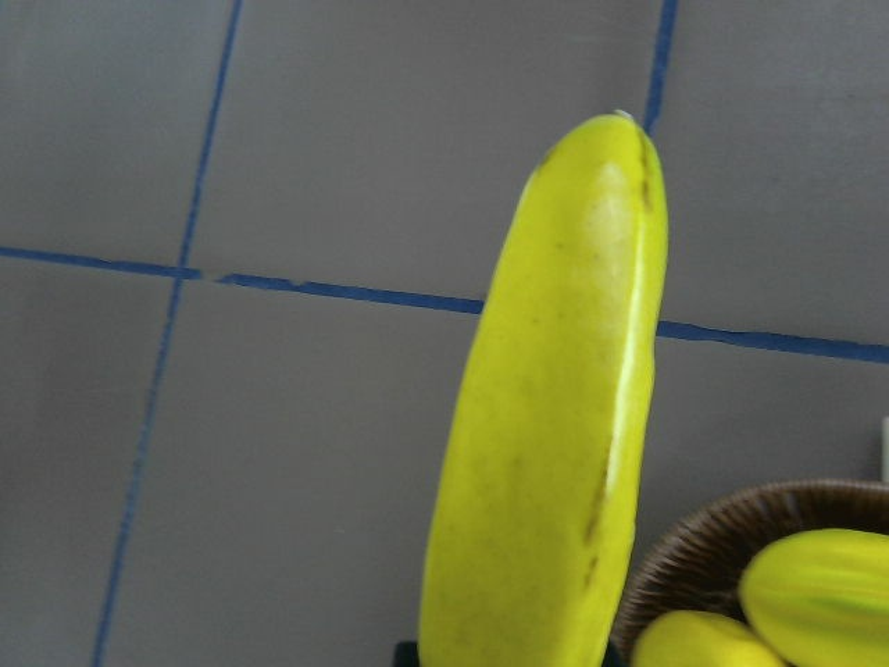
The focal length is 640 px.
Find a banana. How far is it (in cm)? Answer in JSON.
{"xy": [529, 545], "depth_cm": 11.6}
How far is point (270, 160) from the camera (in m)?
0.567
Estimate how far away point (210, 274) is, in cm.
57.2
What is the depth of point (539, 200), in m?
0.139
